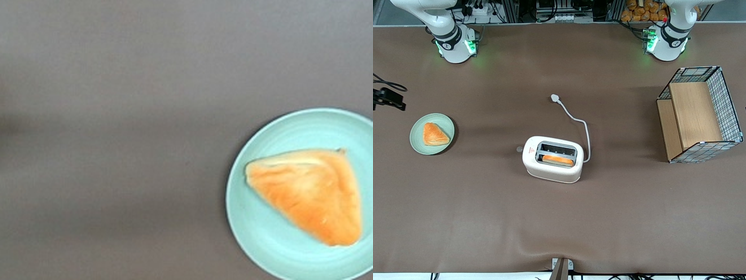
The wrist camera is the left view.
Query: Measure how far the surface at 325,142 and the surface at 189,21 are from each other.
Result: 192 mm.
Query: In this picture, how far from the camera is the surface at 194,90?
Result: 541 mm.
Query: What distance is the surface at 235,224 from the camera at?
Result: 537 mm.
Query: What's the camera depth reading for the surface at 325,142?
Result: 524 mm.
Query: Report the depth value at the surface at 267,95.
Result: 531 mm.
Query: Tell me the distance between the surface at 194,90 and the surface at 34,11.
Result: 190 mm.
